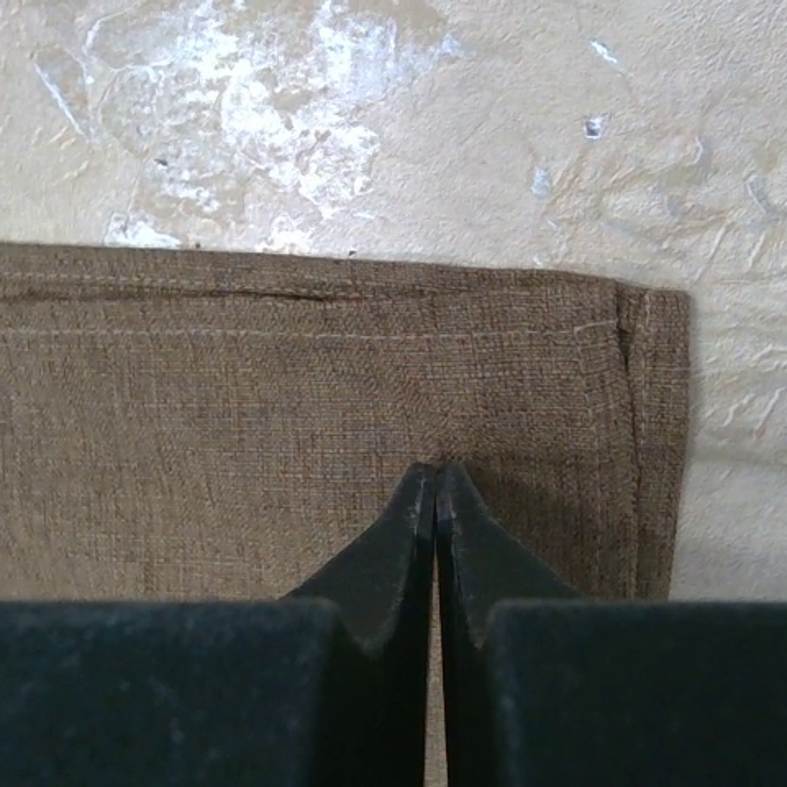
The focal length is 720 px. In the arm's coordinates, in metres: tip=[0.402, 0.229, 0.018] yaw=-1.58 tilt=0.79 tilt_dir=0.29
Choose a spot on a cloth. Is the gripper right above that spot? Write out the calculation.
Cloth: at (50, 422)
Where the gripper would land: (442, 472)
Offset right in the image ≈ -0.103 m
Offset up in the image ≈ 0.007 m
Image right, in the arm's axes = (cos(yaw), sin(yaw)) = (cos(-1.58), sin(-1.58)) = (-0.009, -1.000)
Image up, in the arm's axes = (-sin(yaw), cos(yaw)) = (1.000, -0.009)
Move = offset right × image right + offset up × image up = -0.103 × (-0.009, -1.000) + 0.007 × (1.000, -0.009) = (0.008, 0.103) m
New position = tip + move = (0.402, 0.229) + (0.008, 0.103) = (0.410, 0.332) m
Distance to move = √(0.008² + 0.103²) = 0.103 m
Lined up (within 0.02 m)? 0.103 ≥ 0.02, so no
